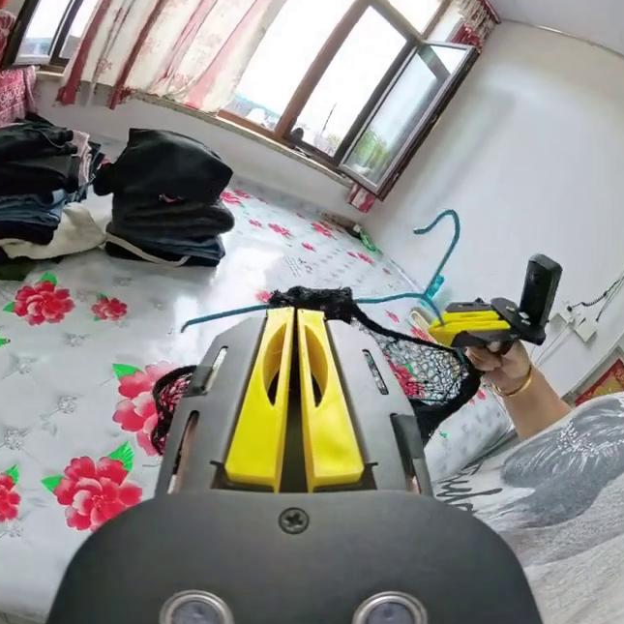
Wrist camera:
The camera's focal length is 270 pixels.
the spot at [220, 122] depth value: 140.3 centimetres
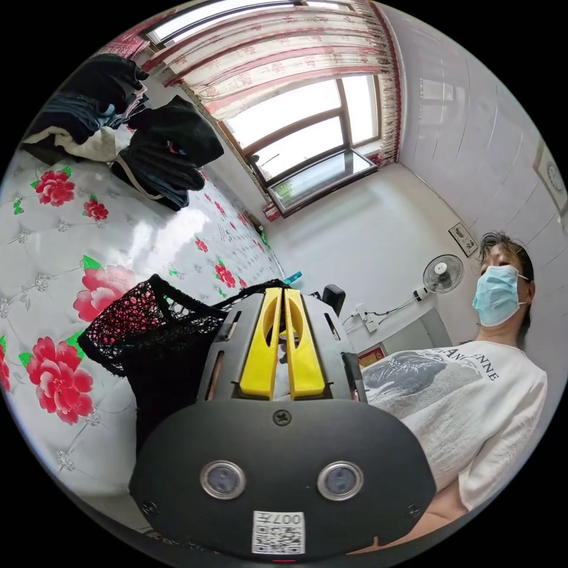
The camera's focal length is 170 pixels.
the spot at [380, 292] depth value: 162.4 centimetres
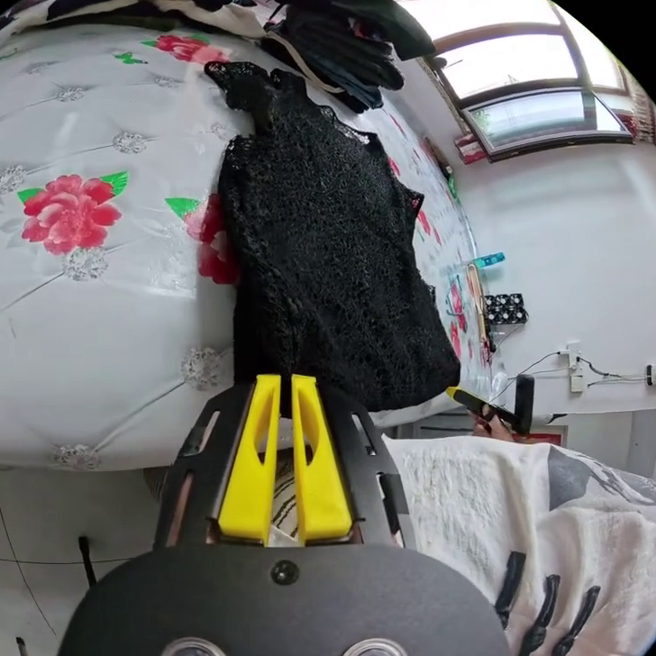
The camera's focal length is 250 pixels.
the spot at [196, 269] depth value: 18.4 centimetres
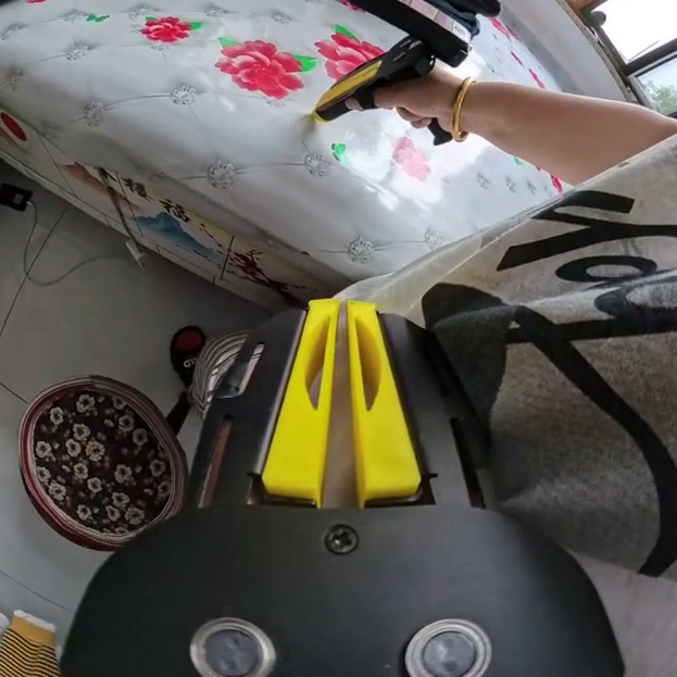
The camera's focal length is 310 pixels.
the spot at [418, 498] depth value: 6.4 centimetres
